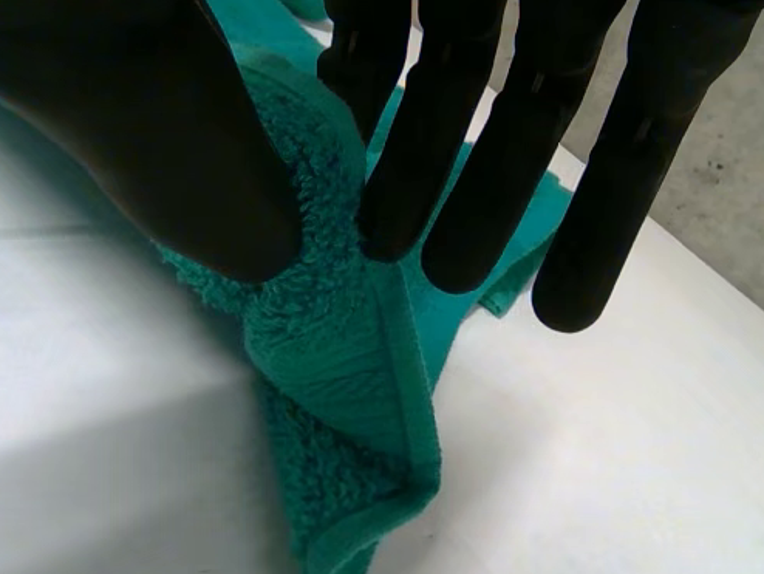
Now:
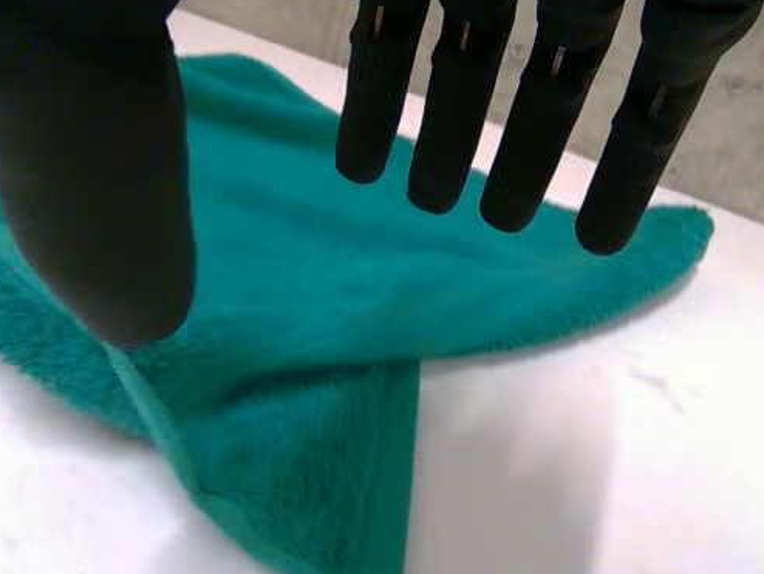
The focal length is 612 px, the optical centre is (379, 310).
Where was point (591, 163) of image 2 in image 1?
[751, 304]
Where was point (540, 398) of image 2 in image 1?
[710, 550]
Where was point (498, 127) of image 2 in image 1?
[667, 234]
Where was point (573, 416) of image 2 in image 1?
out of view
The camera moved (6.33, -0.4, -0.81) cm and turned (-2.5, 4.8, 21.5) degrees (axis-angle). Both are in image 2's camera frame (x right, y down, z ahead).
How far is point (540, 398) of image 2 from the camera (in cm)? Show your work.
Same point in image 1: (710, 550)
Lens distortion: small
Corrected for the turn = (710, 550) rotated by (2.5, -4.8, -21.5) degrees = (700, 390)
Parallax in x = 700 − 540 = 160 px
Pixels from centre = 700 − 379 = 321 px
Depth = (focal length × move right − pixels from centre × move ahead) / parallax = (612 × 6.33 − 321 × (-0.81)) / 160 = (3873.96 − (-260.01)) / 160 = 4133.97 / 160 = 25.8 cm
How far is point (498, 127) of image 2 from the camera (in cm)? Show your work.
Same point in image 1: (667, 234)
Lens distortion: small
Corrected for the turn = (667, 234) rotated by (2.5, -4.8, -21.5) degrees = (559, 121)
Parallax in x = 559 − 498 = 61 px
Pixels from centre = 559 − 379 = 180 px
Depth = (focal length × move right − pixels from centre × move ahead) / parallax = (612 × 6.33 − 180 × (-0.81)) / 61 = (3873.96 − (-145.8)) / 61 = 4019.76 / 61 = 65.9 cm
